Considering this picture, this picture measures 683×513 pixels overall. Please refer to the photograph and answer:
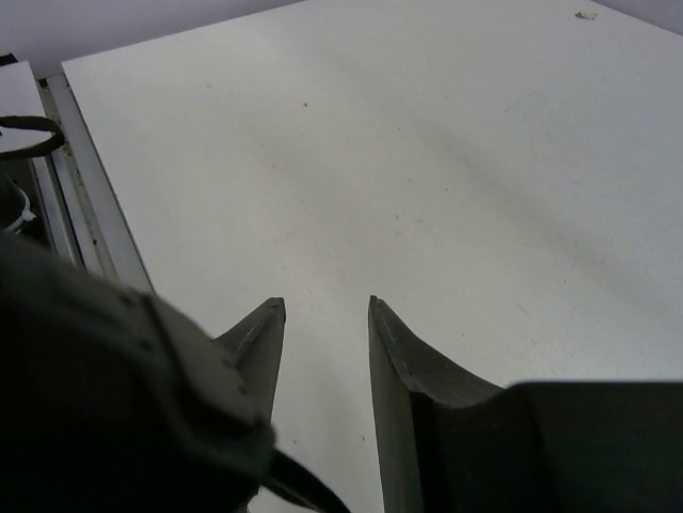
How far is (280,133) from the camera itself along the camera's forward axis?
1.366ft

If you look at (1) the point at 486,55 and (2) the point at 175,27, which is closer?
(1) the point at 486,55

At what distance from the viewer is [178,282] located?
304mm

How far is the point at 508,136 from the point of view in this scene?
1.344 ft

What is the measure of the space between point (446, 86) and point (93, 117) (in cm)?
38.5

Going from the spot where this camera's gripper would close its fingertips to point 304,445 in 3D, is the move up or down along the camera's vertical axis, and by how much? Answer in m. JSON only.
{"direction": "down", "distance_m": 0.085}

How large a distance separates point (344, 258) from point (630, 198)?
0.829 ft

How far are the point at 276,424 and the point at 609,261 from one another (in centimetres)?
26.7

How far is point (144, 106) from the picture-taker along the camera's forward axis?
44.9 centimetres

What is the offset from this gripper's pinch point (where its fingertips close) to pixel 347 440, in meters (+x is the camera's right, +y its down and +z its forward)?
(0.009, 0.083, 0.085)

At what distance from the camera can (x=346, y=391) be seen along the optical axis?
9.92 inches

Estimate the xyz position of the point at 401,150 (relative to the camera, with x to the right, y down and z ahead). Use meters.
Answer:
(0.057, -0.107, 0.397)

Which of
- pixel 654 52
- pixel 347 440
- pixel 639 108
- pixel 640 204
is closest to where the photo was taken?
pixel 347 440

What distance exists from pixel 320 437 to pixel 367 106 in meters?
0.339

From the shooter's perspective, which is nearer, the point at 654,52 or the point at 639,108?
the point at 639,108

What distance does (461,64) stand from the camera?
0.497 m

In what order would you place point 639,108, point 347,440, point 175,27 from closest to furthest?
point 347,440, point 639,108, point 175,27

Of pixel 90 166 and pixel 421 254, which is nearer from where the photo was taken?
pixel 421 254

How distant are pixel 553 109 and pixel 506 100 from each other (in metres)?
0.049

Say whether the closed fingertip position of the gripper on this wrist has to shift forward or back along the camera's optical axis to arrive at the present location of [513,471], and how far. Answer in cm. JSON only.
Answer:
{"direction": "back", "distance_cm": 11.6}

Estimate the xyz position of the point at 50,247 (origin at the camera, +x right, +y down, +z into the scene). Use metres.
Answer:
(-0.227, -0.012, 0.322)

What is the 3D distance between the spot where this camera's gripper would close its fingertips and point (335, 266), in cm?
16.2

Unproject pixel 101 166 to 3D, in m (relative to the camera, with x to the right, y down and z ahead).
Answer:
(-0.229, -0.092, 0.395)

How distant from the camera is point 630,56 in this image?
50.6 centimetres

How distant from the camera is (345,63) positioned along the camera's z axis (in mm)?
503

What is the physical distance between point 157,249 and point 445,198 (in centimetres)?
23.8

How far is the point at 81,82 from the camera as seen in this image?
48.3 cm
